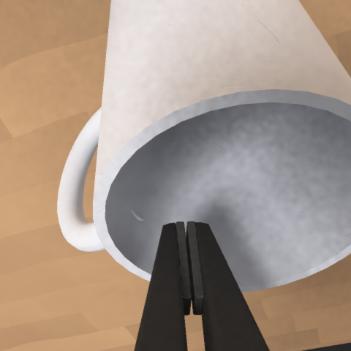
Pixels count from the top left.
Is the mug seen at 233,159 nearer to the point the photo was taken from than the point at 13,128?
Yes

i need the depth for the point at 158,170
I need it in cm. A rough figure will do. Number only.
16

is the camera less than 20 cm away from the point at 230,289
Yes

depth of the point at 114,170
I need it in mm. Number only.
95

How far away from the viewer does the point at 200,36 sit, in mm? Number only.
101

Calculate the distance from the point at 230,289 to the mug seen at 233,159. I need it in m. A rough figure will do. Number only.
0.08

